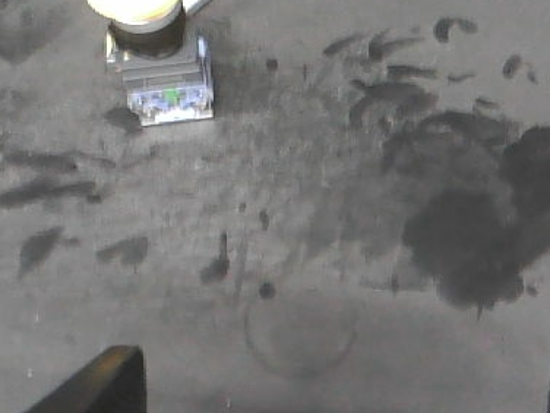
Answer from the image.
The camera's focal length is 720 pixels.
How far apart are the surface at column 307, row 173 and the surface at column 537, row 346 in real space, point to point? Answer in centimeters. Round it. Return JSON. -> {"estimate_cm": 12}
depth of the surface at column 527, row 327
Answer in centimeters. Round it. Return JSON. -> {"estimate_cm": 28}
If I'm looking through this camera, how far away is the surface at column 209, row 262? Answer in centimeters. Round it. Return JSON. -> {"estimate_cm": 30}
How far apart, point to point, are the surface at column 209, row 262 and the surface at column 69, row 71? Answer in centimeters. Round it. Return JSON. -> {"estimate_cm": 13}
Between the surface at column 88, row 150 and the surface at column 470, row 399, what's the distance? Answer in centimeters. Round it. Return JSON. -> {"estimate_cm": 20}
